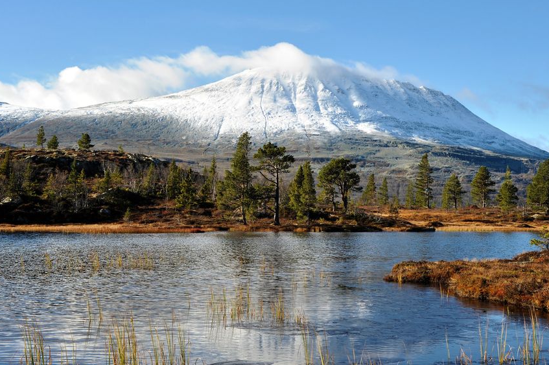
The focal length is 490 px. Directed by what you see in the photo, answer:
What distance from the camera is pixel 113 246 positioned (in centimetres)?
5049

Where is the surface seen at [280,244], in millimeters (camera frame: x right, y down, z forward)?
(679, 7040, 55906)

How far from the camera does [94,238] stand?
205ft

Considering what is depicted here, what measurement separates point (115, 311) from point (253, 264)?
56.9ft

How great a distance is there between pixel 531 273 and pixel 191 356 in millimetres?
19741

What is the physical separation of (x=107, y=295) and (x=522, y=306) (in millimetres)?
19573

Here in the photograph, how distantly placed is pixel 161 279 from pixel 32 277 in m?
7.70

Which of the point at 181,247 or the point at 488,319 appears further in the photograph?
the point at 181,247

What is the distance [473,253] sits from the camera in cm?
4584

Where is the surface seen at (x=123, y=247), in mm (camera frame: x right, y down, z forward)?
(-15156, 6539, 49830)

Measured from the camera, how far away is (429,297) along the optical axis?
2408 cm

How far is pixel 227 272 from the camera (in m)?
32.7

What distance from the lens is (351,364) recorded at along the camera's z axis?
13.8 meters

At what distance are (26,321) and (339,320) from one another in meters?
11.9

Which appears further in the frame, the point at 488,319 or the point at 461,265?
the point at 461,265

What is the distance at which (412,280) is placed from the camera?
96.2ft

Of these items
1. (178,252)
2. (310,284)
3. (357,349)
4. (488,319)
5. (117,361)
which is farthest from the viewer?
(178,252)

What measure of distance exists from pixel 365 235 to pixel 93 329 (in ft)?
190

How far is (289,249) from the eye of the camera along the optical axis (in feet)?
162

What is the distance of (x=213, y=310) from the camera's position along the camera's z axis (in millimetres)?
20727

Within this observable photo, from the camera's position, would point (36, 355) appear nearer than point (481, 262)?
Yes

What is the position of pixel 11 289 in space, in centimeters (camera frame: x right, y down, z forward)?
(-1352, 551, 2566)

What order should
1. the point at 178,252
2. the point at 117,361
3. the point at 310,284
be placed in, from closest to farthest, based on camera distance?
the point at 117,361, the point at 310,284, the point at 178,252
